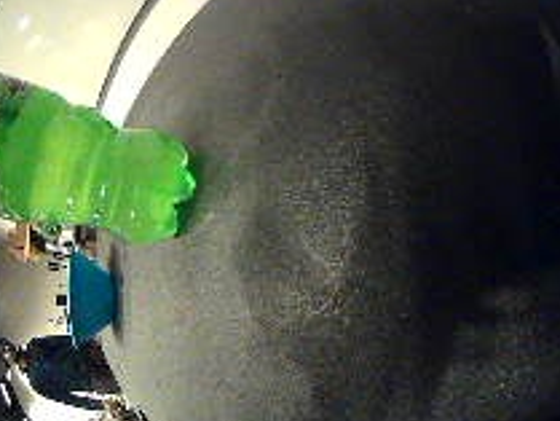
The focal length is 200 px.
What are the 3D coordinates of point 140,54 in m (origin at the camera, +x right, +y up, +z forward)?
(-0.463, 0.514, 0.463)

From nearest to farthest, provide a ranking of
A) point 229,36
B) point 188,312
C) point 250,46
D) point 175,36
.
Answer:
point 188,312 → point 250,46 → point 229,36 → point 175,36

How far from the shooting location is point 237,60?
134mm

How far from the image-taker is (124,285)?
213mm

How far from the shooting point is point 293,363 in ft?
0.205

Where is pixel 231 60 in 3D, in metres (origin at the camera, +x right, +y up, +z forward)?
(-0.040, 0.125, 0.139)

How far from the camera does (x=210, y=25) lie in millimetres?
230

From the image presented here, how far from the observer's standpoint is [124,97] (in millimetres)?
601

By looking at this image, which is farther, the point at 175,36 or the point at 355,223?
the point at 175,36

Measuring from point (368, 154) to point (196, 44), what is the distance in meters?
0.335

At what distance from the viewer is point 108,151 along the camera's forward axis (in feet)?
0.246

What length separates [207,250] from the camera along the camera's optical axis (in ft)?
0.343

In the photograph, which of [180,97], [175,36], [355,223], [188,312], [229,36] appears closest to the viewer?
[355,223]

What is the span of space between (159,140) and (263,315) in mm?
111

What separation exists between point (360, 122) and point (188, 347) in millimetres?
148

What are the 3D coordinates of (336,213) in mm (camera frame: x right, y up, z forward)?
(19, -1, 65)

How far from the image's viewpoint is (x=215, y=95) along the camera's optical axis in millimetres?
139

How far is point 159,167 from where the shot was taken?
9.8 cm

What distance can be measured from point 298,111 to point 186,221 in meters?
0.097

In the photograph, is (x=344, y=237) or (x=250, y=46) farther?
(x=250, y=46)

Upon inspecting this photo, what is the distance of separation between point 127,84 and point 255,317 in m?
0.900

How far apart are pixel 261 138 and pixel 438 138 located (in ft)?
0.246

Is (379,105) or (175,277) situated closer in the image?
(379,105)
